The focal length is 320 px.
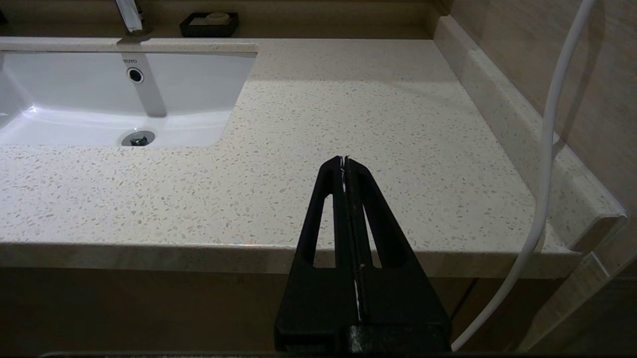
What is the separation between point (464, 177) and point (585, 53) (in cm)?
12.4

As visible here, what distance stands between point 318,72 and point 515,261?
32.7 cm

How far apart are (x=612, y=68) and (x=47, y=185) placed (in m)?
0.455

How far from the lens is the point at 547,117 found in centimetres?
23.5

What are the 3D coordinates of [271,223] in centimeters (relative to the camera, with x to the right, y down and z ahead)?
(-3.8, 3.4, 24.8)

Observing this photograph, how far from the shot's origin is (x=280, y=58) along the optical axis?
0.479 m

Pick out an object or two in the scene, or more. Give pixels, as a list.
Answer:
- white cable (547, 149)

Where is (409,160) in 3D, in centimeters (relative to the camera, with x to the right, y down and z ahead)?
(8.4, -1.9, 30.1)

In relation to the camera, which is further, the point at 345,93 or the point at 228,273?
the point at 345,93

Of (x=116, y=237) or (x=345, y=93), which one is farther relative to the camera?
(x=345, y=93)

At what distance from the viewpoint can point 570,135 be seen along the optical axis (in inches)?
9.92

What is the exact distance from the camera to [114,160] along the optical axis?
1.011 ft

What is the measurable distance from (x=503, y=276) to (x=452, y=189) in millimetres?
78

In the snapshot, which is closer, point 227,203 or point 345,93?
point 227,203

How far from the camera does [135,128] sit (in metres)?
0.586

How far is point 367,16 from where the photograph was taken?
57.3 centimetres

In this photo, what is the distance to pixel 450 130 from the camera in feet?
1.093

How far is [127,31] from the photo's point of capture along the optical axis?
575mm
